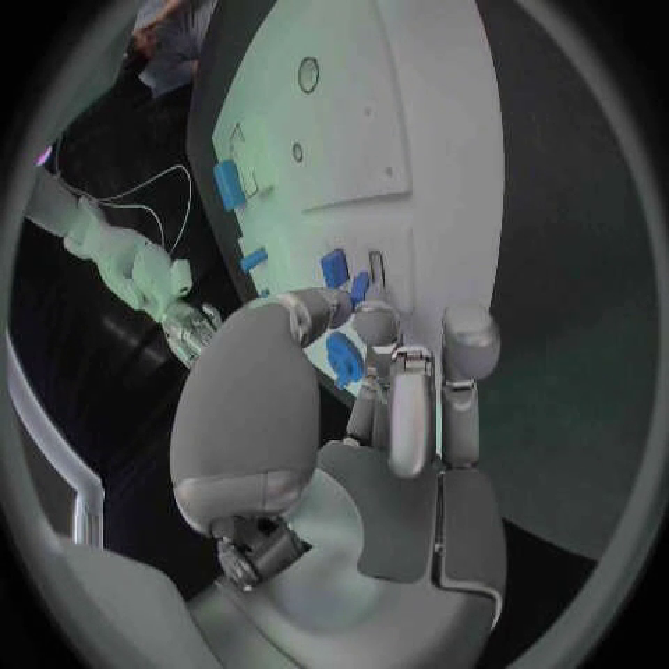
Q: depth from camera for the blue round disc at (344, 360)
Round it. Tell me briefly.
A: I'd estimate 23 cm.
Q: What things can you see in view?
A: A gray robot hand, a pale board with holes, several blue pieces, another robot arm, thin cables, part of a person
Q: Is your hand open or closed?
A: Partly closed, with fingers curled
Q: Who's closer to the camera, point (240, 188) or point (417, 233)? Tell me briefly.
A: It looks like point (417, 233) is nearer.
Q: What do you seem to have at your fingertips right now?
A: A small blue piece appears to be at the tips of my thumb and finger.
